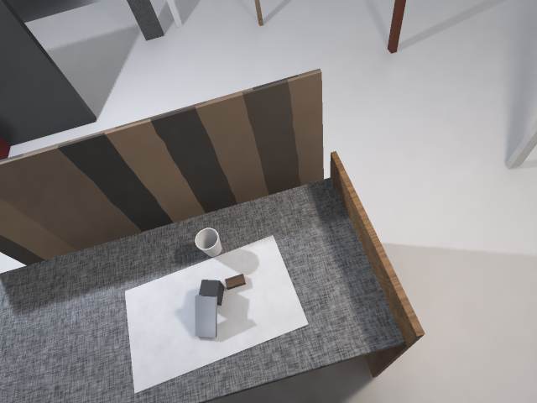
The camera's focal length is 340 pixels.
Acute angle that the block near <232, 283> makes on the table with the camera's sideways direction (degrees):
15 degrees
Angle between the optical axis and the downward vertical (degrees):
34 degrees
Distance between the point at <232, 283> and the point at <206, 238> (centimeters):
18.2 cm
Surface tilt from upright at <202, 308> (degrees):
57 degrees
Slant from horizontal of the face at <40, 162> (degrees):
90 degrees
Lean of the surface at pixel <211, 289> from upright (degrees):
90 degrees
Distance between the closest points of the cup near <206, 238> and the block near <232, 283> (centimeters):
9.5 cm
